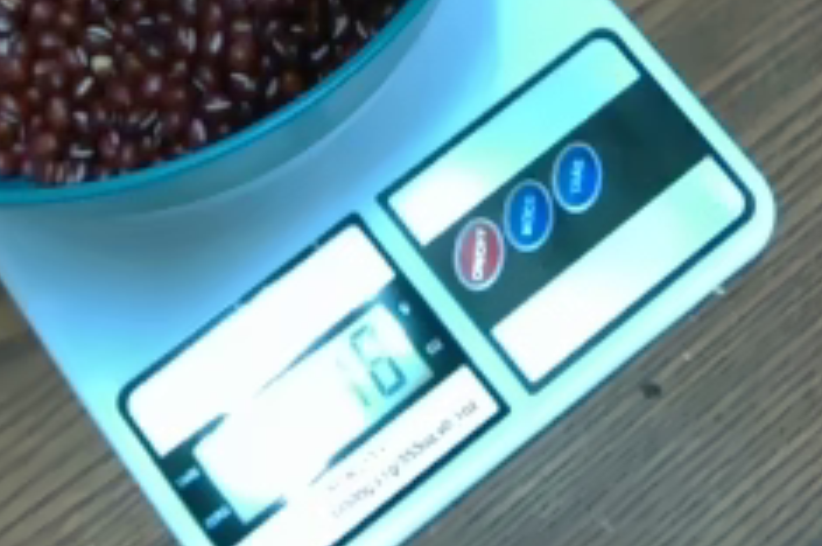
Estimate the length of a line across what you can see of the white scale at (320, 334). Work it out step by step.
True size ≈ 15.1 cm
Opposite edges: (107, 433), (652, 54)
Size in the image = √((652 - 107)² + (433 - 54)²) = 664 px
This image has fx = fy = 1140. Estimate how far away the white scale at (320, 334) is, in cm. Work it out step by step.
Distance = focal length · true size / size in the image = 1140 · 15.1 / 664 = 25.9 cm
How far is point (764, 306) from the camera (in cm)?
26.6
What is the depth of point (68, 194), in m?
0.178
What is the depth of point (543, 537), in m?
0.253
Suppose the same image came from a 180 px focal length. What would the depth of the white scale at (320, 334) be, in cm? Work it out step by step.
Distance = focal length · true size / size in the image = 180 · 15.1 / 664 = 4.1 cm
